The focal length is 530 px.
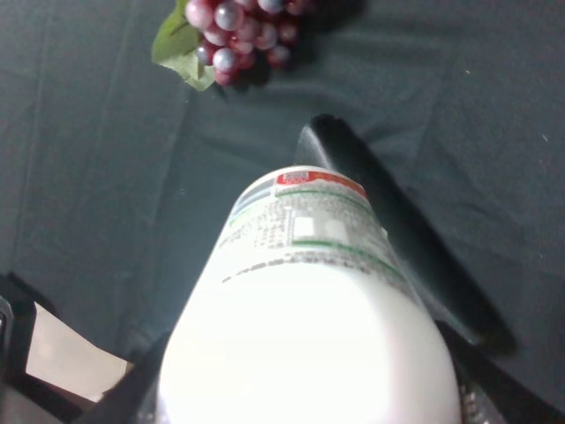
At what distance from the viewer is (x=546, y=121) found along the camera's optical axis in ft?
1.05

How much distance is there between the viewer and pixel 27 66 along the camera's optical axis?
0.53 meters

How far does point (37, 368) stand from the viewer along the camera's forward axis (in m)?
0.55

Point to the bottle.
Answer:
(309,309)

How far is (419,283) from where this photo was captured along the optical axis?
1.098 feet

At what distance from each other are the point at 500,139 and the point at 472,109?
26 mm

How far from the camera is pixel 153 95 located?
45.5cm

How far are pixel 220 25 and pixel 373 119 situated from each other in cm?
12.2

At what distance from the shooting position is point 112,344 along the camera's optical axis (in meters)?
0.50

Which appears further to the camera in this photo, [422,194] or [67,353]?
[67,353]

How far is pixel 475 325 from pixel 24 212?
445 millimetres

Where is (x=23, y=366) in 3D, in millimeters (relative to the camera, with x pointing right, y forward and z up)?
(-256, 535, -150)

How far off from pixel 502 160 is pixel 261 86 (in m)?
0.18

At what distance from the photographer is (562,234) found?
0.32m

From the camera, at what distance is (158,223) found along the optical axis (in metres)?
0.46

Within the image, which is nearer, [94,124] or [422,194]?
[422,194]

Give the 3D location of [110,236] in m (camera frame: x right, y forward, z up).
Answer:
(-0.156, 0.491, -0.019)
